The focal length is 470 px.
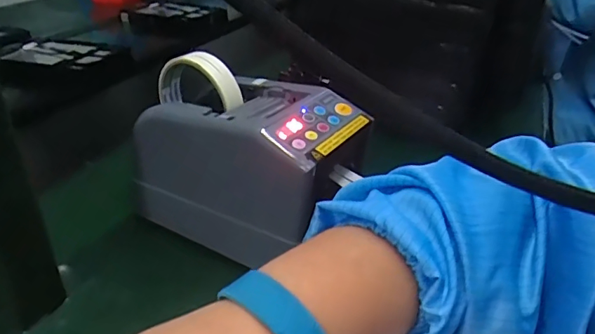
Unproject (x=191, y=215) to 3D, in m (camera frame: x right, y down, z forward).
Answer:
(-0.092, 0.042, 0.413)

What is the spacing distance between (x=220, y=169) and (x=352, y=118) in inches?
4.45

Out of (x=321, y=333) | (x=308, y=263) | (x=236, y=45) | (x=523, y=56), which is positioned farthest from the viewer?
(x=236, y=45)

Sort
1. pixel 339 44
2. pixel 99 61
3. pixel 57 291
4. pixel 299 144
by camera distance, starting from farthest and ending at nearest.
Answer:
pixel 339 44 > pixel 99 61 > pixel 57 291 > pixel 299 144

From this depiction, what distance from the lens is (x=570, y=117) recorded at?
1099mm

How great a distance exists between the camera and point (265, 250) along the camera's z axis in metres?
0.376

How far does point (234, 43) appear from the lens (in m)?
1.263

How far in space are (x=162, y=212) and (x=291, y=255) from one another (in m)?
0.238

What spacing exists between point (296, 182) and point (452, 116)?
2.012ft

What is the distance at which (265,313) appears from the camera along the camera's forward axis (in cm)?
19.4

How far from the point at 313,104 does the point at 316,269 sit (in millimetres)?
199

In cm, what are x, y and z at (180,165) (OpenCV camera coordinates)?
(-9.9, -0.1, 40.2)

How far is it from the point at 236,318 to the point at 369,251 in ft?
0.231

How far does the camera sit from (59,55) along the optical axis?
914 mm

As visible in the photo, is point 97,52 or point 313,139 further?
point 97,52

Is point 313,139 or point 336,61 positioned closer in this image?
point 313,139

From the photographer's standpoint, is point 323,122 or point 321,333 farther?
point 323,122

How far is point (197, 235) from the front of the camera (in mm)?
419

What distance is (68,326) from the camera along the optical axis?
1.161ft

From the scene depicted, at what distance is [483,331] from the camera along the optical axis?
23.4 cm

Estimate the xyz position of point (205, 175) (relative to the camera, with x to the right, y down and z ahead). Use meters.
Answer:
(-0.075, 0.007, 0.387)

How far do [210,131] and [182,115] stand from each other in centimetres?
3.7

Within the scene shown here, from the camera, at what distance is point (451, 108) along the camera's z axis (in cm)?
85.1
